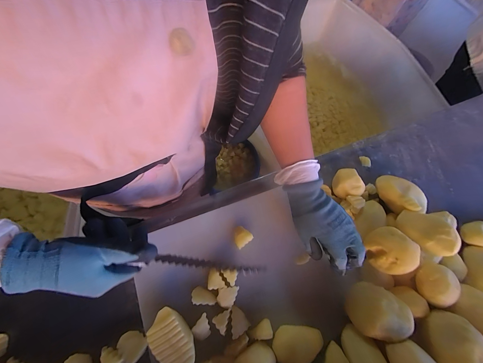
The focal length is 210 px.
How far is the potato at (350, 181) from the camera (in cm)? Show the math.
Endpoints: (331, 185), (365, 184)
Physical size ≈ 6.7 cm
Apparent size = √((365 - 331)² + (185 - 184)²) = 34 px
Depth = focal length × physical size / apparent size = 210 × 6.7 / 34 = 41.4 cm
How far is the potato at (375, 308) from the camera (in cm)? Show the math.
Endpoints: (346, 295), (412, 334)
Physical size ≈ 11.0 cm
Apparent size = √((412 - 346)² + (334 - 295)²) = 77 px
Depth = focal length × physical size / apparent size = 210 × 11.0 / 77 = 30.0 cm
